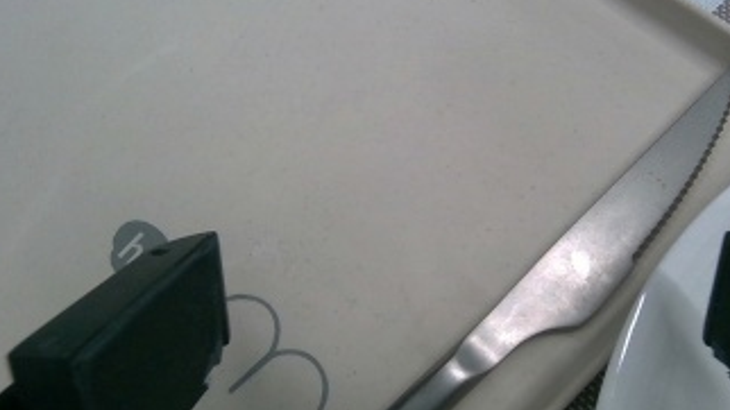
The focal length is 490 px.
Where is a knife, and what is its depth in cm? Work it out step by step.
Position in the image: (574, 277)
Edge pixels: (525, 278), (573, 327)
Size in pixels = √((573 − 525)² + (327 − 278)²) = 69 px
True size ≈ 1.8 cm
Depth = focal length × true size ÷ size in pixels = 490 × 1.8 ÷ 69 = 12.8 cm
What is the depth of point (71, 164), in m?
0.168
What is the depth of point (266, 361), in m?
0.140
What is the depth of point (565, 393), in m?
0.129
